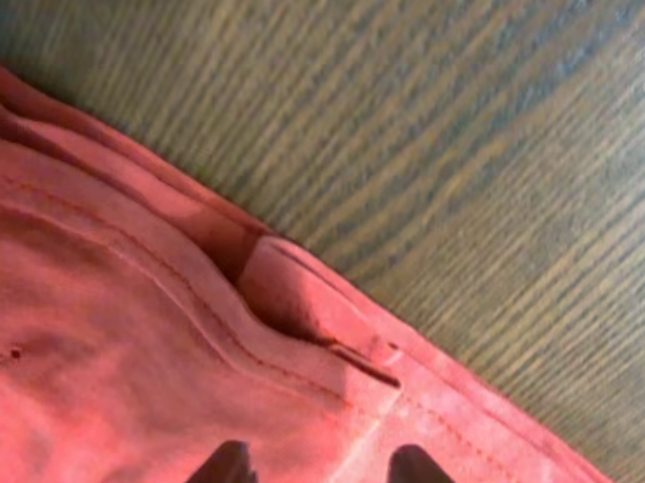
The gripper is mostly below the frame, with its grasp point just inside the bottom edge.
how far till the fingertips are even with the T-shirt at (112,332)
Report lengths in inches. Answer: 1.9 in
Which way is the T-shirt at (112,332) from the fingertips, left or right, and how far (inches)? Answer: 2.0 in left
